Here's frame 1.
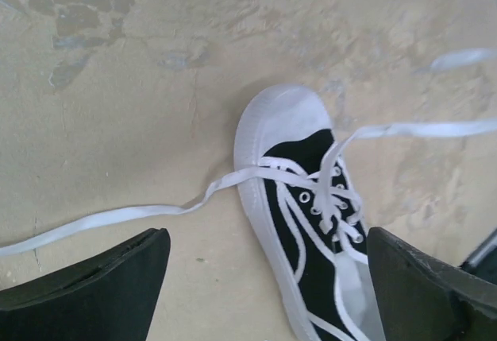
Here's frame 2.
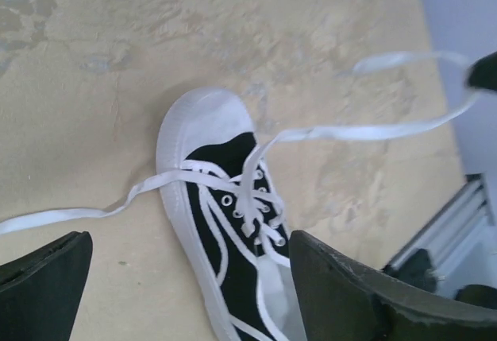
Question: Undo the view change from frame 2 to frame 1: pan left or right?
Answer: Right.

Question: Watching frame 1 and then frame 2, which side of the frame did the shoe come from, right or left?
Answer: Right.

